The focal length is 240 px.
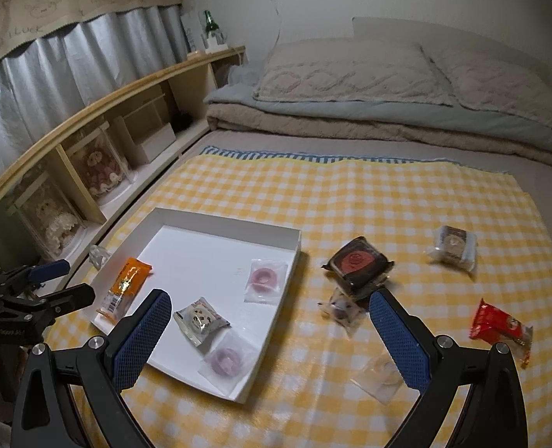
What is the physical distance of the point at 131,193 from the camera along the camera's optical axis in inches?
23.16

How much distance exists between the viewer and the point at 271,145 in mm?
721

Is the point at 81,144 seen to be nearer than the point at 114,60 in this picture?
Yes

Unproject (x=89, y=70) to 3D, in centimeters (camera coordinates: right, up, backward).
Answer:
(-70.0, 58.4, -55.2)

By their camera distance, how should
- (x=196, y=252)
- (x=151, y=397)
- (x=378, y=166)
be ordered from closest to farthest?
1. (x=151, y=397)
2. (x=196, y=252)
3. (x=378, y=166)

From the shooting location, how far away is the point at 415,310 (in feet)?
0.91

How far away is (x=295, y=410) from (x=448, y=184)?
51.6 centimetres

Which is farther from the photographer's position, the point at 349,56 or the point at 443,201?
the point at 349,56

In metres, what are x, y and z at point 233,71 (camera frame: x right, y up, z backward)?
(-0.182, 0.677, -0.898)

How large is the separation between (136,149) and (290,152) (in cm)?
50.3

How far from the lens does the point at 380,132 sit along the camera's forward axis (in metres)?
0.66

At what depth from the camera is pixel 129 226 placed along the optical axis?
48.3cm

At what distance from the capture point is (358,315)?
0.29 meters

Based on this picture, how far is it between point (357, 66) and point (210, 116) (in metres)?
0.57

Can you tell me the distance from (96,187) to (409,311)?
2.641ft

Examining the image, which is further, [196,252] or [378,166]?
[378,166]

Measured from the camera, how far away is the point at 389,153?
0.60 meters

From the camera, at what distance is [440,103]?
56.3 centimetres

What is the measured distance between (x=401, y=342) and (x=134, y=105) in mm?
946

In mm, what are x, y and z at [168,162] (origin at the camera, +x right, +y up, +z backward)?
(-348, 200, -703)

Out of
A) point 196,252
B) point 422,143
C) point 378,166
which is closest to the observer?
point 196,252

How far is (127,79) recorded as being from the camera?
0.72 meters

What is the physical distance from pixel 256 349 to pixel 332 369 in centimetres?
10.0
